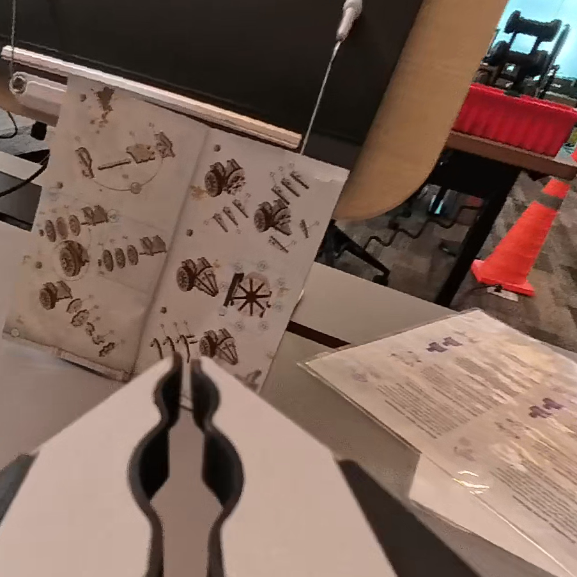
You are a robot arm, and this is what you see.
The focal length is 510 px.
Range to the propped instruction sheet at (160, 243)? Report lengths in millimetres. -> Roughly 326 mm from the viewpoint.
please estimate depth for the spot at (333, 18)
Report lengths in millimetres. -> 345 mm.
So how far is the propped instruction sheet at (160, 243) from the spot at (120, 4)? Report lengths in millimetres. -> My estimate is 154 mm.
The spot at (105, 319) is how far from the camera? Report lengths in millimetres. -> It's 323 mm away.
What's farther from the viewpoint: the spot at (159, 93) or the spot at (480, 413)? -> The spot at (480, 413) is the more distant one.
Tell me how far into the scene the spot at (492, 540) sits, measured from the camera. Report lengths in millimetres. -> Roughly 297 mm from the viewpoint.
